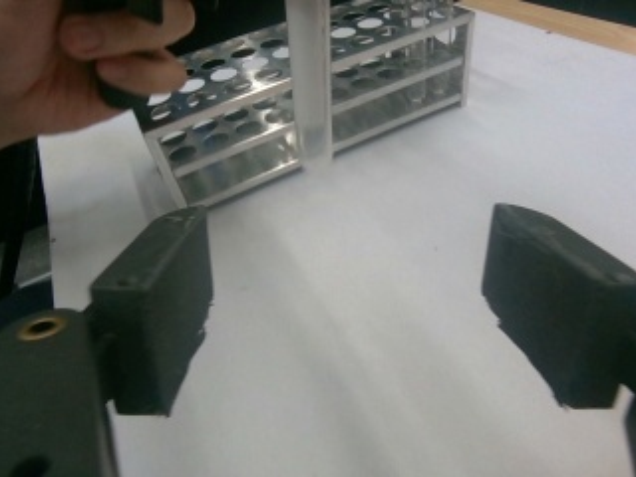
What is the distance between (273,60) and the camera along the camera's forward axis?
11.68 inches

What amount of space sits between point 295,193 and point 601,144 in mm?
213

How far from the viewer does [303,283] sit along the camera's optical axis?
0.246 meters

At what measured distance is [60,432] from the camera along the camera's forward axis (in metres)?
0.049

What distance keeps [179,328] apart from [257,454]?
124 mm

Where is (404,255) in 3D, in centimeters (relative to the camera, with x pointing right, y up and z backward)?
(5.0, -1.0, -24.9)

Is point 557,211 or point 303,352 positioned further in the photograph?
point 557,211

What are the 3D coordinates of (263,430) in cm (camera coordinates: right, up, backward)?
(-2.4, -8.4, -18.9)

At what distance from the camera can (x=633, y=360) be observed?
0.226 ft

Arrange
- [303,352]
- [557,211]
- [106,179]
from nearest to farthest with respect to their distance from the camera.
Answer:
[303,352], [557,211], [106,179]

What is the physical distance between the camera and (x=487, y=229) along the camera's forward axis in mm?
254

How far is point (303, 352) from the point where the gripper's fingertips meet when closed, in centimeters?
11.4

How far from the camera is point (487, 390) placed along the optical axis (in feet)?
0.612

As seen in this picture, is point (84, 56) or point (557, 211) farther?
point (557, 211)

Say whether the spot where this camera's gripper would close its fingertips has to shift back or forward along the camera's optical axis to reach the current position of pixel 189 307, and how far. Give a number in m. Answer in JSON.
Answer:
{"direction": "back", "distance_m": 0.025}

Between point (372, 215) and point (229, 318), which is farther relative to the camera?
point (372, 215)

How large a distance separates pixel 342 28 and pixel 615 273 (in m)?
0.298

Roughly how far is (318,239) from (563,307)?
19.9 centimetres

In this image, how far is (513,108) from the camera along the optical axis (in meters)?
0.342

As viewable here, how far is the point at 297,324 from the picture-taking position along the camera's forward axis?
0.226m

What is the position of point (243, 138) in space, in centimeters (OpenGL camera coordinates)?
(-5.0, 6.7, -28.8)

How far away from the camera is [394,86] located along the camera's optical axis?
313 millimetres

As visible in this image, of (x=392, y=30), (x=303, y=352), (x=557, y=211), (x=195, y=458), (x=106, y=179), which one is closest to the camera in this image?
(x=195, y=458)

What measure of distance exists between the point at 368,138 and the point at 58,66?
0.668 feet

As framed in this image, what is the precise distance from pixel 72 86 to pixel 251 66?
11.4 centimetres

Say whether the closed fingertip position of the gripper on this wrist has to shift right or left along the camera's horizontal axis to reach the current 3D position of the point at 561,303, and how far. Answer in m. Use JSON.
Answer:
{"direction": "right", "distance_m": 0.034}

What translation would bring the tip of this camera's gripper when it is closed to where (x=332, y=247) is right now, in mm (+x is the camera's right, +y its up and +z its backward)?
(0, 1, -149)
